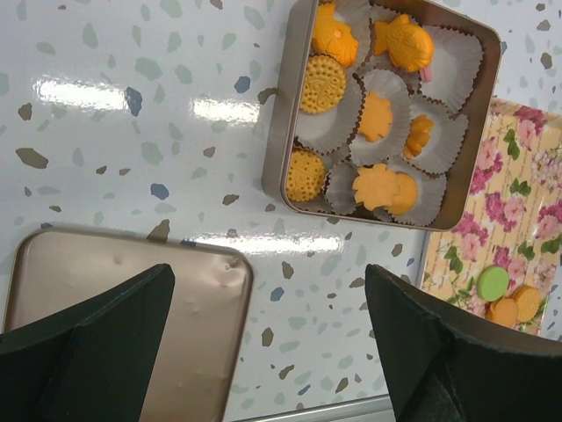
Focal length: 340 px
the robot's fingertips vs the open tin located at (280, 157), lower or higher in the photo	lower
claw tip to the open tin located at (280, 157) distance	5.4 inches
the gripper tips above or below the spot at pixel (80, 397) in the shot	above
